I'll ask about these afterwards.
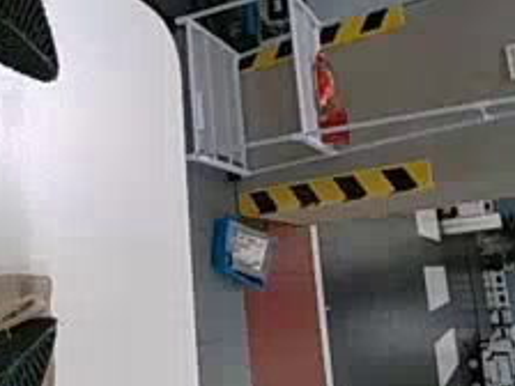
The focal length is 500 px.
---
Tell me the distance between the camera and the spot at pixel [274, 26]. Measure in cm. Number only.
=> 218
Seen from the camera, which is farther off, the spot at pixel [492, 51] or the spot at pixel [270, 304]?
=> spot at pixel [270, 304]
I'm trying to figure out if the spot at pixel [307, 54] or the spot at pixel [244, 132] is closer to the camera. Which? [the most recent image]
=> spot at pixel [307, 54]
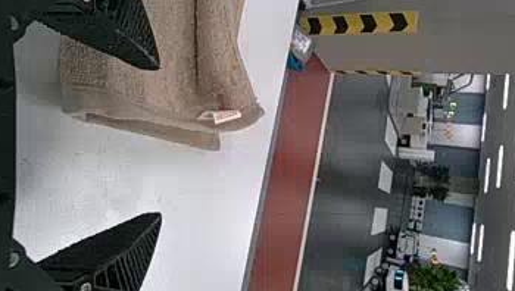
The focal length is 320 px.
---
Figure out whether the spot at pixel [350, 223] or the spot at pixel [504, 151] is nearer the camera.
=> spot at pixel [350, 223]
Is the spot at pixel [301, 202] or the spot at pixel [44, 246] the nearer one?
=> spot at pixel [44, 246]
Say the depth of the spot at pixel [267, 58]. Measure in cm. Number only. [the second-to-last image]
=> 214
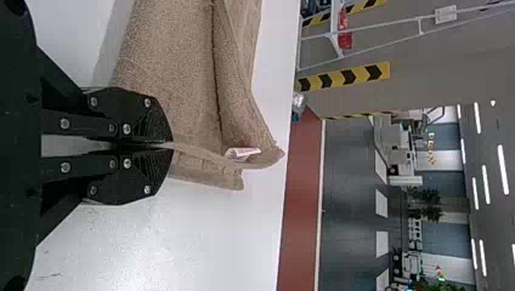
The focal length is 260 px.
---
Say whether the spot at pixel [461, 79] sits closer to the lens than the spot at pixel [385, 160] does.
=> Yes
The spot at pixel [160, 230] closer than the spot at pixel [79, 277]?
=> No
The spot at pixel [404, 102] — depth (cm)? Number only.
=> 234
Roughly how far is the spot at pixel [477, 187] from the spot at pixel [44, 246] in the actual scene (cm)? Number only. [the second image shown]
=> 1573
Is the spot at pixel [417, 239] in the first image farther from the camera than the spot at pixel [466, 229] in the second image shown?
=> No
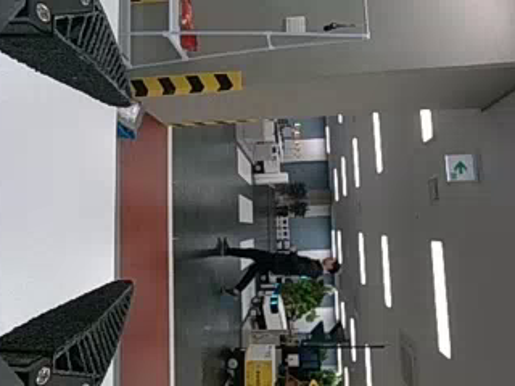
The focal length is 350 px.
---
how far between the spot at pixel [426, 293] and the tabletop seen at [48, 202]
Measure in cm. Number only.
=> 467
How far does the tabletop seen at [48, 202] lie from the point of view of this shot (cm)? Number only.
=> 47
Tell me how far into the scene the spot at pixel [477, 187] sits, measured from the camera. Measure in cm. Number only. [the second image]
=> 1271
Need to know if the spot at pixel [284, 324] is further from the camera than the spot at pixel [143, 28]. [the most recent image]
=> Yes
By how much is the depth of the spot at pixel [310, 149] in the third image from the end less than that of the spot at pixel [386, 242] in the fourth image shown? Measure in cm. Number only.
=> 328
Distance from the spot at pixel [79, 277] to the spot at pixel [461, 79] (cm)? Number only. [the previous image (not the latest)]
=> 243
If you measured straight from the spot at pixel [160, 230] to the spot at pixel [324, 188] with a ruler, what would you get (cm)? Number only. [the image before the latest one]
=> 300
